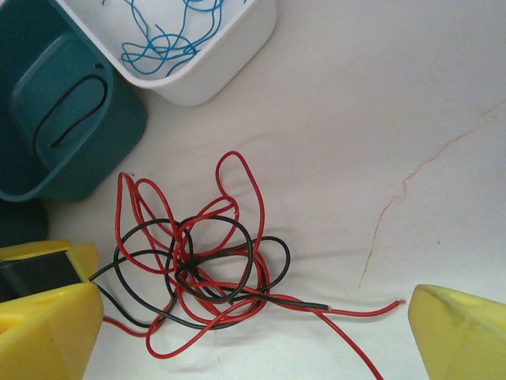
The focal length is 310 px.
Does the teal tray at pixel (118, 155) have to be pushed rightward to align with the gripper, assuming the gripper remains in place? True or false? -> true
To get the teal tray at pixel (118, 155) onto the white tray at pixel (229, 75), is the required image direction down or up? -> up
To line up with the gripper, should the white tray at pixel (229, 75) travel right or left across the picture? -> right
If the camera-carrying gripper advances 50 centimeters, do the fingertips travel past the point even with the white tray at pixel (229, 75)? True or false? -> true
